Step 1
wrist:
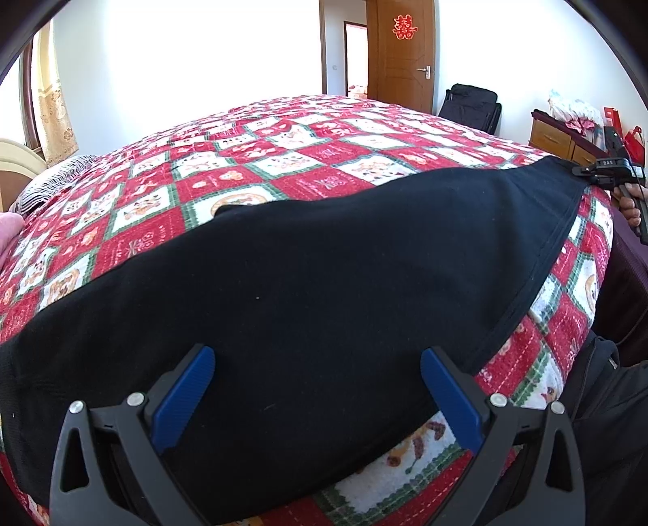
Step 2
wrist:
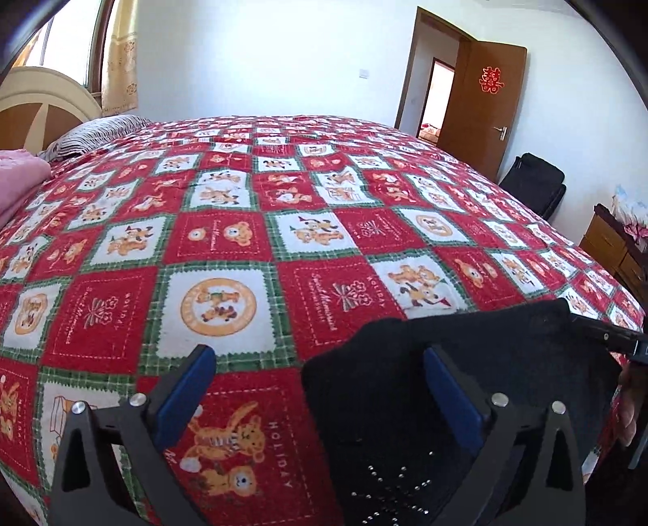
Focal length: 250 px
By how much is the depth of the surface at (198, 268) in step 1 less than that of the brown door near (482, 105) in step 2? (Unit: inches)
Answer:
61.6 inches
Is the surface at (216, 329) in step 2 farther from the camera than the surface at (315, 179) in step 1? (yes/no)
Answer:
No
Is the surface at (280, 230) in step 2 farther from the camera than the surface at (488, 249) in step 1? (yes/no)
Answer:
Yes
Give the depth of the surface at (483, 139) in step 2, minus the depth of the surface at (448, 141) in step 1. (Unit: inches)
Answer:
55.6 inches
